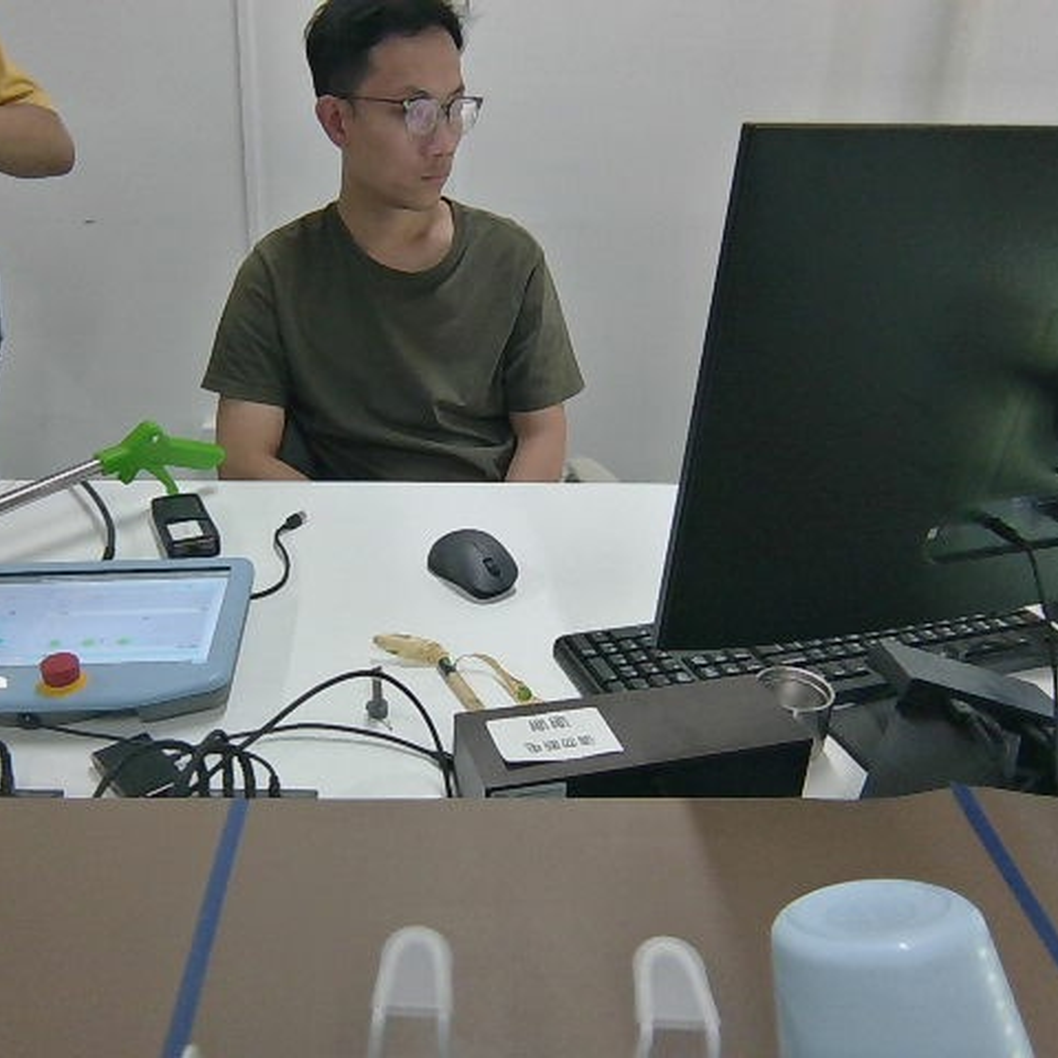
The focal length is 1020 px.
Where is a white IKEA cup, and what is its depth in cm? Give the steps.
Pixel: (887, 968)
Opposite edges: (774, 968), (1001, 968)
Span in pixels = 1001 - 774 = 227 px
Actual span ≈ 5.8 cm
Distance from the camera = focal length * actual span / span in pixels = 1020 * 5.8 / 227 = 26.1 cm
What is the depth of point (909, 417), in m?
0.598
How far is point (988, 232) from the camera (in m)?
0.554
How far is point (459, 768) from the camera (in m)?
0.686
